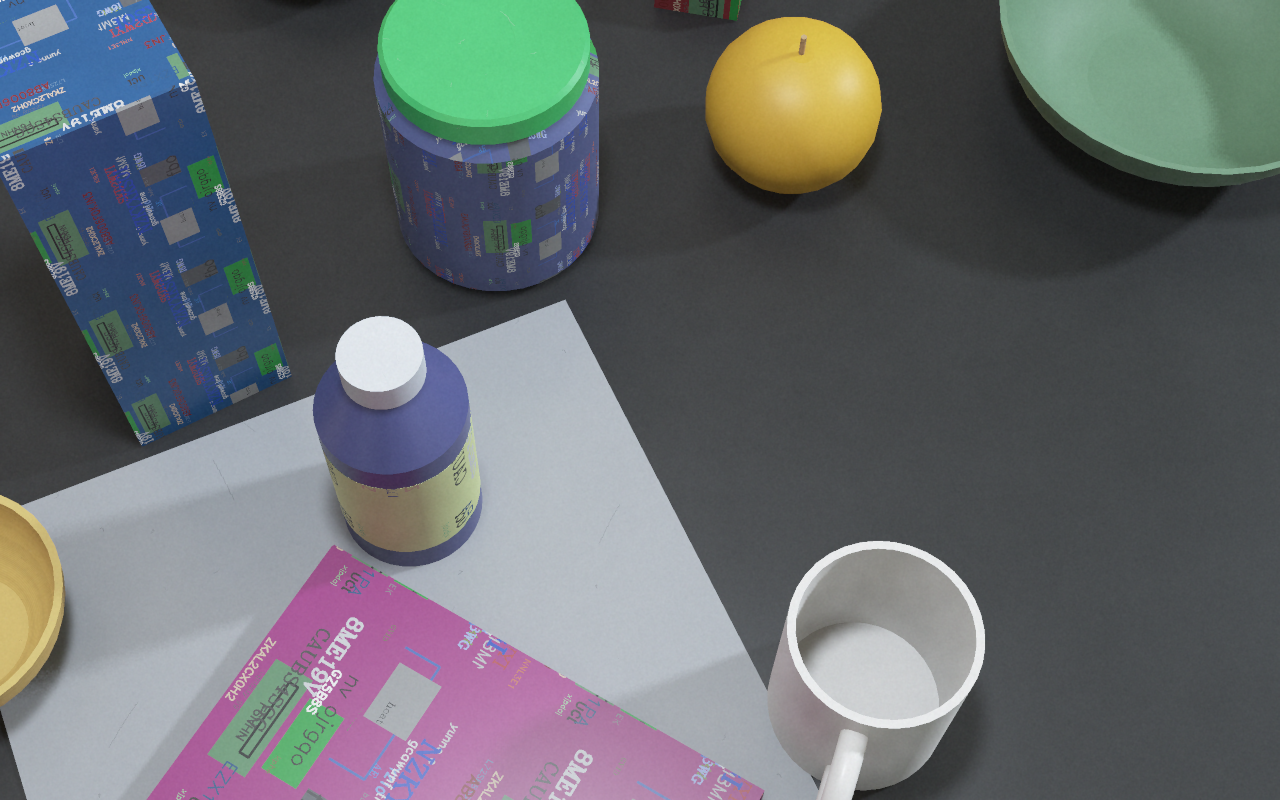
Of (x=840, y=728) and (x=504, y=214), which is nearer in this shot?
(x=840, y=728)

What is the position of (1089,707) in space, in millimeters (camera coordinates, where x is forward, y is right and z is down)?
(653, 174, 119)

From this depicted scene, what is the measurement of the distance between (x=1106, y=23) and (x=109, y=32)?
18.86 inches

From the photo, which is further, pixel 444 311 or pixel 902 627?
pixel 444 311

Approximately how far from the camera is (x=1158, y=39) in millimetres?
808

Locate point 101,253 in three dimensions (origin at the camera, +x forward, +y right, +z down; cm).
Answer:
(58.6, -18.7, -5.1)

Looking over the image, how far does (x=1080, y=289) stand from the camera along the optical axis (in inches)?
29.31

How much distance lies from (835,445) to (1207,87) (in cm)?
26.5

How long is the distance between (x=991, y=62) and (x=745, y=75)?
0.153 metres

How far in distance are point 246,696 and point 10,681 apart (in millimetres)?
84

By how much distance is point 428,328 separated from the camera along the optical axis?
0.728 metres

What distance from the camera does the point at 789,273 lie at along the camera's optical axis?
0.745 m

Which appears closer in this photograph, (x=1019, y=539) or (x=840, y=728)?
(x=840, y=728)

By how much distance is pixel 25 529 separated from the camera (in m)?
0.645

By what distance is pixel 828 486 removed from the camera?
0.696 metres

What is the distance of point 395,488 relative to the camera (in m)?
0.610

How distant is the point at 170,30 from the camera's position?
80.2cm
